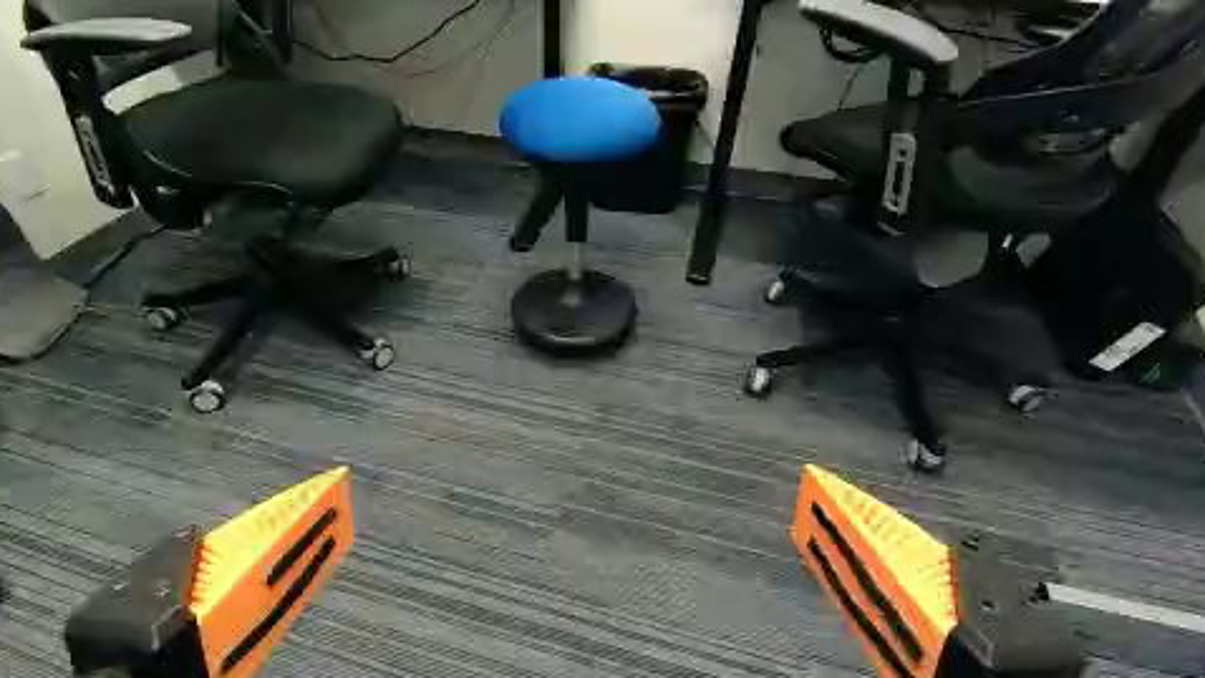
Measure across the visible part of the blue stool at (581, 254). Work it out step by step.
Actual span ≈ 59.7 cm
Edge pixels: (581, 79), (581, 354)
Span in pixels = 354 - 79 = 275 px
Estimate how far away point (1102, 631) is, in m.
0.978
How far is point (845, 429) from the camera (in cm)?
132.4
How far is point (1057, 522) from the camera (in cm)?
114.4
